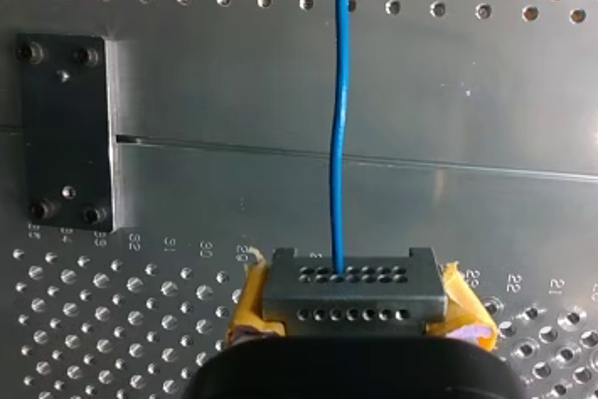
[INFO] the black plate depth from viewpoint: 0.263 meters
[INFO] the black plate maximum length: 0.099 meters
